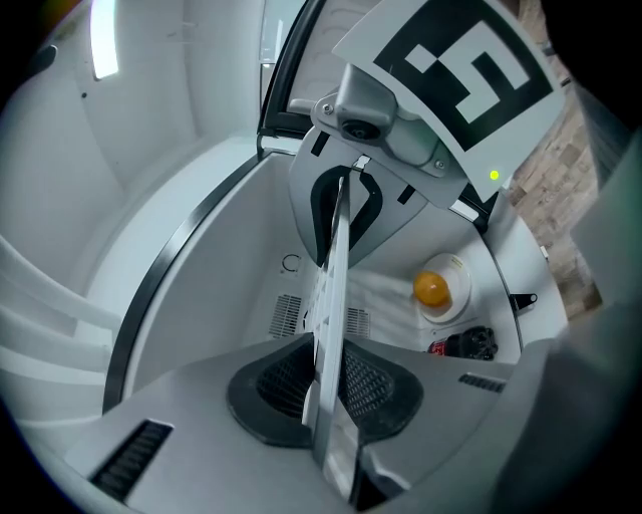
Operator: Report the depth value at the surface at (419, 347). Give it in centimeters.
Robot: Its depth is about 27.9cm.
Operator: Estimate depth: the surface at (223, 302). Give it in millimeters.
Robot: Somewhere near 166mm.
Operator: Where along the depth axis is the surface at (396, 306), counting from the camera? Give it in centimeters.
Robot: About 33.4cm from the camera.
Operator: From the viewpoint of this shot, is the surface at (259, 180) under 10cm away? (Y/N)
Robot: N
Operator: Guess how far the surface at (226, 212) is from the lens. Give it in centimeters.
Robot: Around 13.7cm.
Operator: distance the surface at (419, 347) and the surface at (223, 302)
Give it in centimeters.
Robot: Best guess: 39.4cm.
